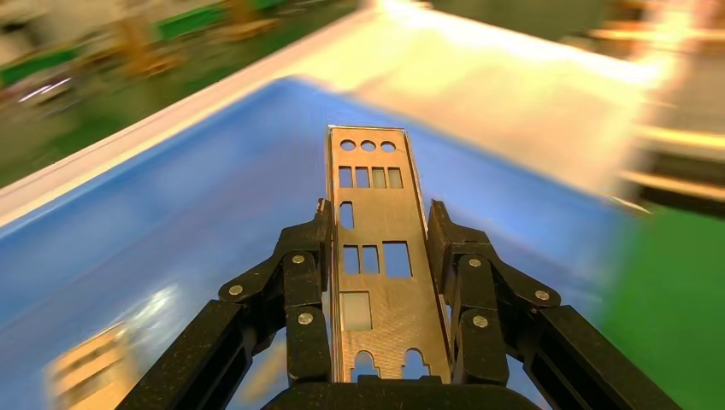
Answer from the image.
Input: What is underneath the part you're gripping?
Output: A blue plastic bin
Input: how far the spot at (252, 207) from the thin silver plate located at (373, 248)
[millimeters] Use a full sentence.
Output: Measured in 3D, the distance from the spot at (252, 207) to the thin silver plate located at (373, 248) is 268 millimetres.
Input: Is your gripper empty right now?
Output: No, my gripper is holding a thin metal plate with cutouts.
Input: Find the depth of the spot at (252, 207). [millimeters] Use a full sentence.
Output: The spot at (252, 207) lies at roughly 393 millimetres from the camera.
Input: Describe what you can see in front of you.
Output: My black two-fingered gripper is holding a thin metal plate with round and rectangular cutouts. Below it is a blue bin with a similar plate lying blurred at the lower left. The background is out of focus, with a pale surface beyond the bin and green areas around it.
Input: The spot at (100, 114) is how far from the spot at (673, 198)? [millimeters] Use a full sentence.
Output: The distance separating the spot at (673, 198) and the spot at (100, 114) is roughly 2518 millimetres.
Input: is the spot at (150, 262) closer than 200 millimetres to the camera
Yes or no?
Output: no
